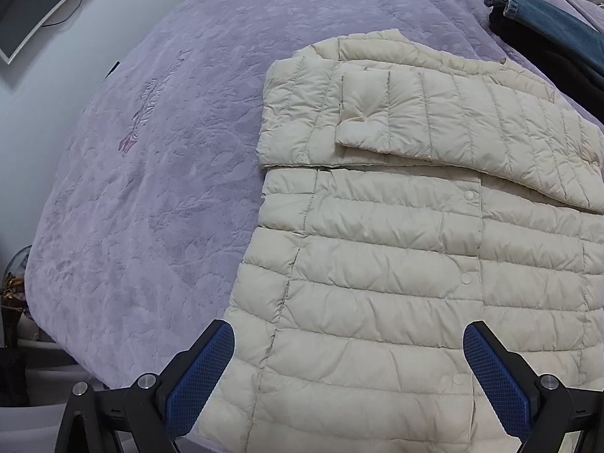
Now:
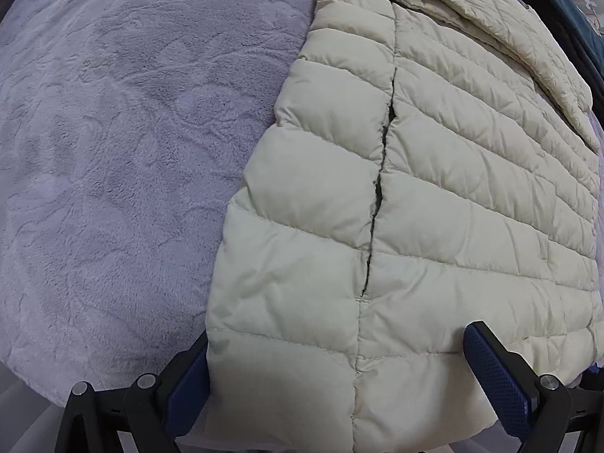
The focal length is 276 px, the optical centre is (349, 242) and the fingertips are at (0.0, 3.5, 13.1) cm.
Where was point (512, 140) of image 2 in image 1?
[412, 277]
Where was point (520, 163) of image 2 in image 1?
[423, 294]
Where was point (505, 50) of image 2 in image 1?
[436, 163]
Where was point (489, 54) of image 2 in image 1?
[411, 181]
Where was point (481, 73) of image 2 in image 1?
[390, 215]
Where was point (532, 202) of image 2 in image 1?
[437, 328]
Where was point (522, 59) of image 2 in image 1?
[456, 164]
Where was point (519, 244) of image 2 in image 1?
[402, 367]
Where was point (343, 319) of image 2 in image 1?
[244, 399]
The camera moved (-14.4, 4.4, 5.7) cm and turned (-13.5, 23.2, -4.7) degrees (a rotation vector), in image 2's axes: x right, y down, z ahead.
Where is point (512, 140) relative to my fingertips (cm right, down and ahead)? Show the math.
In image 1: (412, 277)
Lens distortion: too large to triangulate
Estimated depth ≈ 15.0 cm
Right of the camera ≈ 10.8 cm
Down from the camera ≈ -6.7 cm
Offset = (right, down, depth) − fingertips = (10.8, -6.7, 15.0) − (0.0, 3.5, 13.1) = (10.8, -10.2, 1.9) cm
Would closing now pinch that exact spot? no
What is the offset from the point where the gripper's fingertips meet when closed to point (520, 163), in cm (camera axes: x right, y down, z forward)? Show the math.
In image 1: (423, 294)
Lens distortion: too large to triangulate
Estimated depth ≈ 15.2 cm
Right of the camera ≈ 11.3 cm
Down from the camera ≈ -5.2 cm
Offset = (right, down, depth) − fingertips = (11.3, -5.2, 15.2) − (0.0, 3.5, 13.1) = (11.3, -8.7, 2.1) cm
Would closing now pinch that exact spot? no
